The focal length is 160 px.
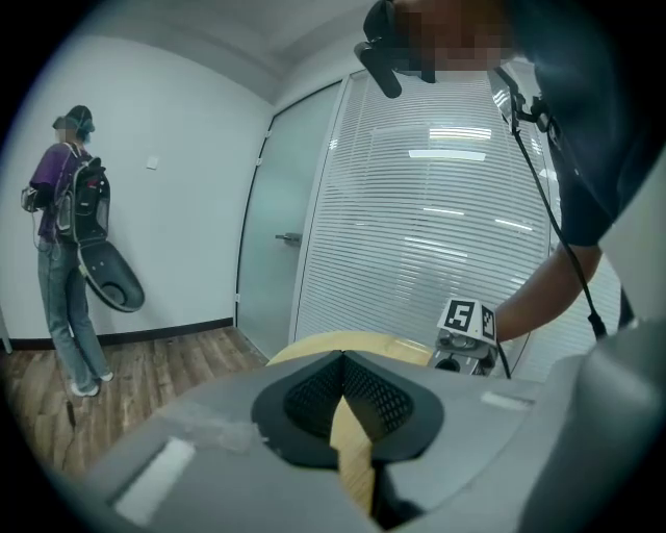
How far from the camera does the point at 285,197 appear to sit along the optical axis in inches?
40.37

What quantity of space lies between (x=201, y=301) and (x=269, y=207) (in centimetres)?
104.7

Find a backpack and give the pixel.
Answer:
[92,206]

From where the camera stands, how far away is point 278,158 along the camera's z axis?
1114mm

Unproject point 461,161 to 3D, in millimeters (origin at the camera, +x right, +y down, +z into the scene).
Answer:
(522, -440, 473)

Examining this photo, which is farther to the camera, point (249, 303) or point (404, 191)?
point (249, 303)

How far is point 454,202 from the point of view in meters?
0.51

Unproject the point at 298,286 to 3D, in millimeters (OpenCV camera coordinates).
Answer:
(-220, 113, 902)

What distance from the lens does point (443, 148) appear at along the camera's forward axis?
0.51 meters

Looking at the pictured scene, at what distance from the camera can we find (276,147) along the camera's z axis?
1153 mm

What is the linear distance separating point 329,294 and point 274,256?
536 mm

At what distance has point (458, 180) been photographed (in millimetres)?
489

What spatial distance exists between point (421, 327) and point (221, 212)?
5.458 ft

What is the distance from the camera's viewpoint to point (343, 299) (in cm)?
75.6

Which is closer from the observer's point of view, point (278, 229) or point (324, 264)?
point (324, 264)

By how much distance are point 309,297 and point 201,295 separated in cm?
110.5

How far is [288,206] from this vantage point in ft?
3.29

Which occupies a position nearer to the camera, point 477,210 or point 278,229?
point 477,210
